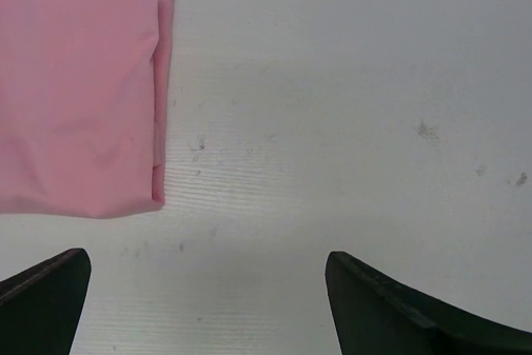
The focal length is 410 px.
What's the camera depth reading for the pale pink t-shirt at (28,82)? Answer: About 12.7 inches
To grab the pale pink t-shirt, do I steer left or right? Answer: Left
